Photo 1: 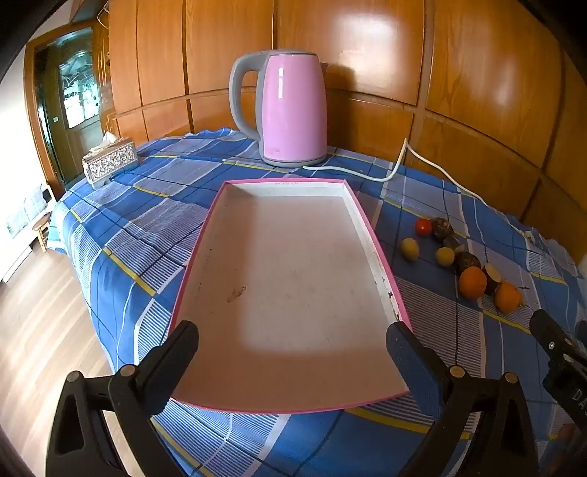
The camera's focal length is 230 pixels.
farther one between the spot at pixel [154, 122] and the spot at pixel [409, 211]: spot at pixel [154, 122]
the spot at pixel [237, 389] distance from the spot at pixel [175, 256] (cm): 17.4
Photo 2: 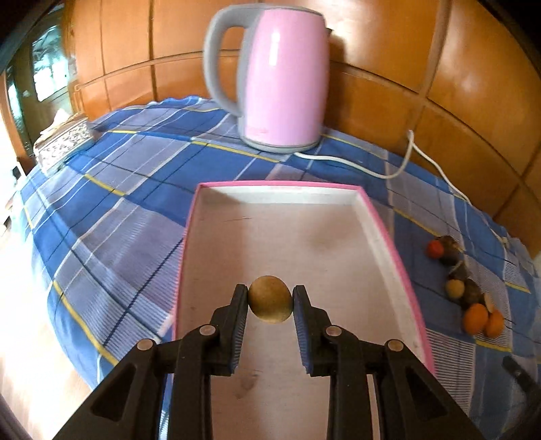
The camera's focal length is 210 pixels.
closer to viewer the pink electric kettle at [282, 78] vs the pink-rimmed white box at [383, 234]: pink-rimmed white box
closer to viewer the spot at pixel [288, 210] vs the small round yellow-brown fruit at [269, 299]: small round yellow-brown fruit at [269, 299]
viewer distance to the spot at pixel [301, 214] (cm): 22.6
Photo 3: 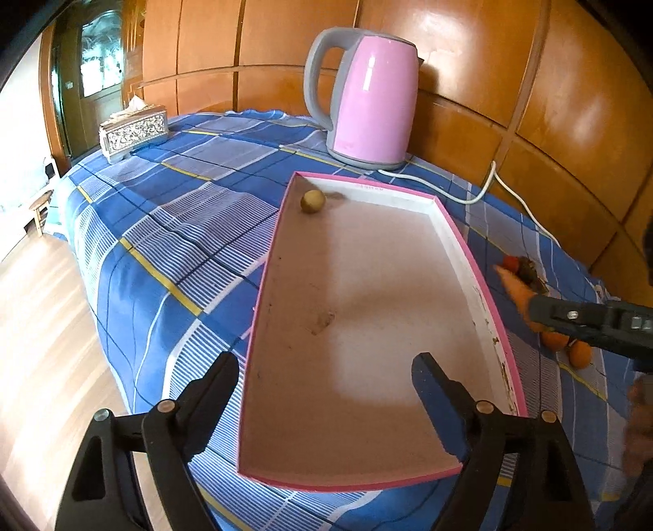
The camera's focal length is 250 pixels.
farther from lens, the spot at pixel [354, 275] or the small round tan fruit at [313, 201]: small round tan fruit at [313, 201]
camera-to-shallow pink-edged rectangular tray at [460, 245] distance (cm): 23.3
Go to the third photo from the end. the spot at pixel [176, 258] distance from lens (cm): 24.4
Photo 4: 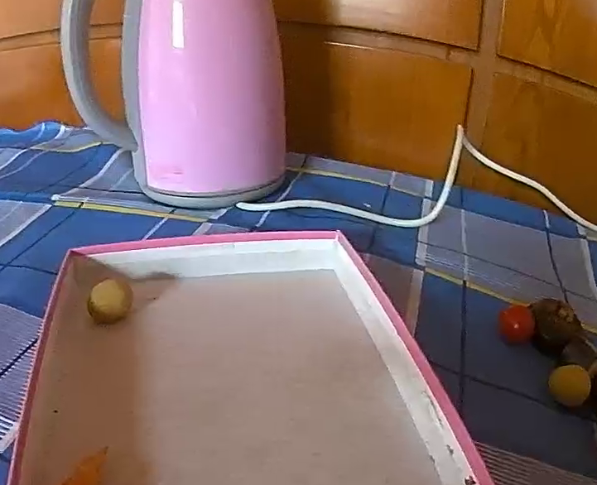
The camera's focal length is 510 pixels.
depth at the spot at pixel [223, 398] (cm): 24.2
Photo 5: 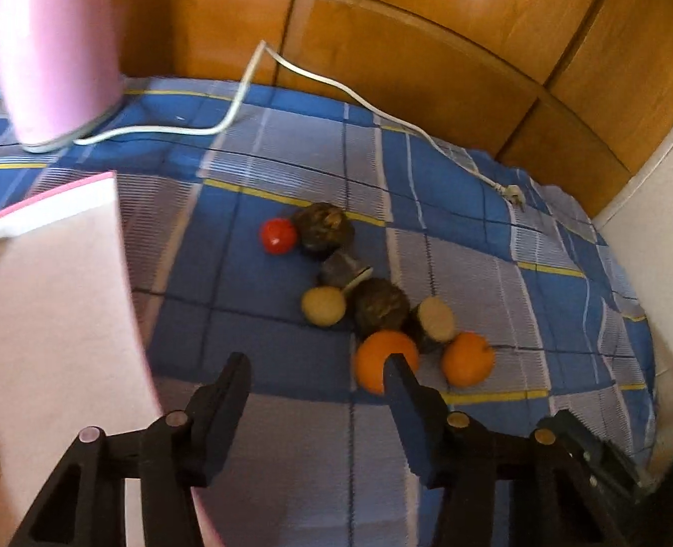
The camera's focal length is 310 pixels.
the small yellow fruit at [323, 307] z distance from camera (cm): 19.1
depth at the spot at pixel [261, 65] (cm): 34.4
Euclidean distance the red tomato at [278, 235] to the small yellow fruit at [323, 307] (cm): 6.0
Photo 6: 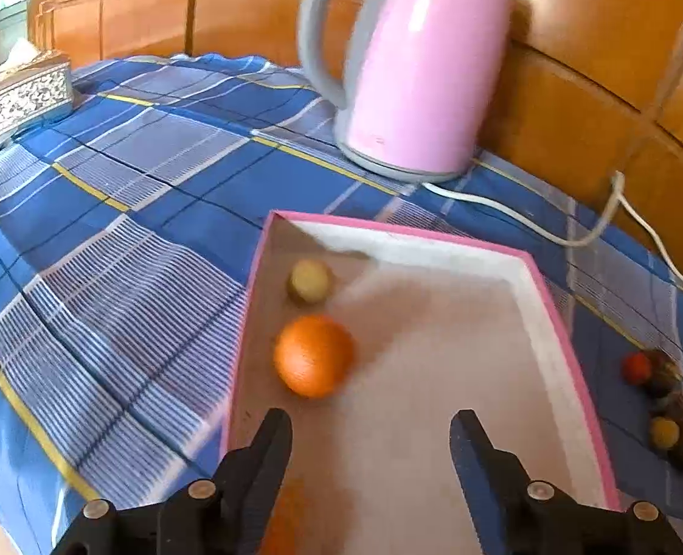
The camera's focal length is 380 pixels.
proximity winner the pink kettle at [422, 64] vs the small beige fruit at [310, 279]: small beige fruit
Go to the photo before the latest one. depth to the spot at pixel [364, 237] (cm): 26.1
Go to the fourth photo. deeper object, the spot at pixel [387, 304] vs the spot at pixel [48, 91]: spot at pixel [48, 91]
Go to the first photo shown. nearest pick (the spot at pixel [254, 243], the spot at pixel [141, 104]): spot at pixel [254, 243]
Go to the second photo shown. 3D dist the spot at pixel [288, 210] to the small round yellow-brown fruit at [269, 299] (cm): 14.4
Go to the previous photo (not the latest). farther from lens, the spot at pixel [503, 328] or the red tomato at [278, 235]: spot at pixel [503, 328]
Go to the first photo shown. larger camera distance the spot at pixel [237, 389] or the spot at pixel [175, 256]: spot at pixel [175, 256]
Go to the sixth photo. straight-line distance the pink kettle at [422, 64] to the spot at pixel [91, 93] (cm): 51.9
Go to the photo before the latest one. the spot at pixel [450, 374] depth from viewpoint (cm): 20.1
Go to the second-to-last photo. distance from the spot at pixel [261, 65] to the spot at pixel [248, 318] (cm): 35.3
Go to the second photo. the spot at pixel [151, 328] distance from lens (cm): 13.8
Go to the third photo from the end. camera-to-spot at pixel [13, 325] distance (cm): 28.6
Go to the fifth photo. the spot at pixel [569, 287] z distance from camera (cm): 31.7
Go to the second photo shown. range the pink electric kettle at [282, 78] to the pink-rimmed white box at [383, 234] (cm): 23.3
